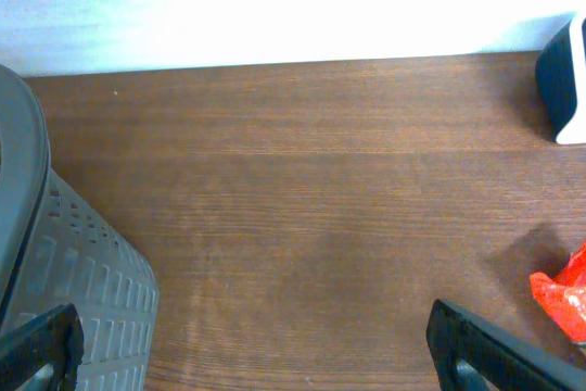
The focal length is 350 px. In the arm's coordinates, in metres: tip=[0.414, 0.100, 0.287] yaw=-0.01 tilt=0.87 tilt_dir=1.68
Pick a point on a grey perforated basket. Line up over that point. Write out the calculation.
Grey perforated basket: pixel (8, 218)
Going straight down, the gripper lands at: (292, 342)
Error right in the picture: about -0.104 m
Error up in the picture: about 0.039 m
Picture right, in the arm's axes = (cos(yaw), sin(yaw)) = (cos(-0.01), sin(-0.01)) = (1.000, -0.010)
Picture up, in the arm's axes = (-sin(yaw), cos(yaw)) = (0.010, 1.000)
Move = error right * picture right + error up * picture up = -0.104 * (1.000, -0.010) + 0.039 * (0.010, 1.000) = (-0.104, 0.040) m
New position = tip + move = (0.414, 0.100) + (-0.104, 0.040) = (0.310, 0.140) m
Distance to move = sqrt((-0.104)^2 + 0.040^2) = 0.111 m
Lined up before the move (within 0.02 m)? 0.111 >= 0.02, so no
